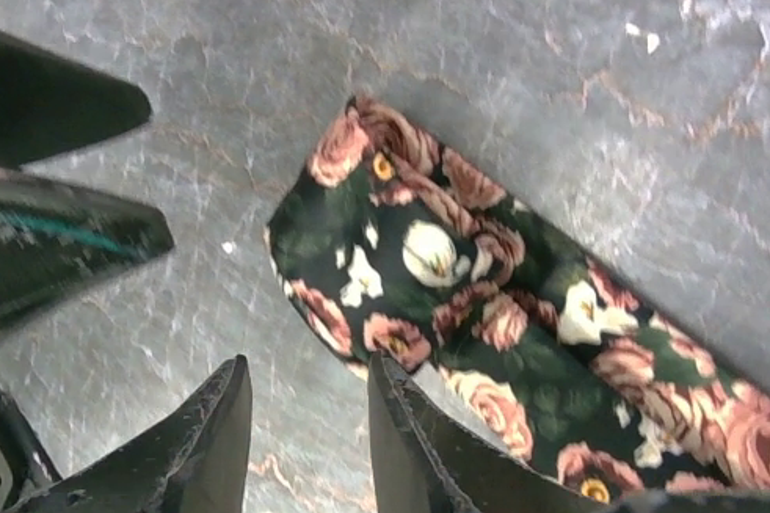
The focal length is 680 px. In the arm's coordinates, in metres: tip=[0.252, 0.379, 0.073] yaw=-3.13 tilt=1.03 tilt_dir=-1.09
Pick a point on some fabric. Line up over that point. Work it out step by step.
Fabric: pixel (432, 275)
Spot straight below the gripper: (442, 351)
Offset right in the image ≈ 0.017 m
Offset up in the image ≈ 0.022 m
Image right, in the arm's axes = (cos(yaw), sin(yaw)) = (cos(-3.13), sin(-3.13)) = (-1.000, -0.012)
Image up, in the arm's axes = (-sin(yaw), cos(yaw)) = (0.012, -1.000)
Move = offset right × image right + offset up × image up = 0.017 × (-1.000, -0.012) + 0.022 × (0.012, -1.000) = (-0.017, -0.022) m
Goal = tip + move = (0.252, 0.379) + (-0.017, -0.022) = (0.235, 0.357) m
Distance to move = √((-0.017)² + (-0.022)²) = 0.028 m
Already lined up (within 0.02 m)? 0.028 ≥ 0.02, so no
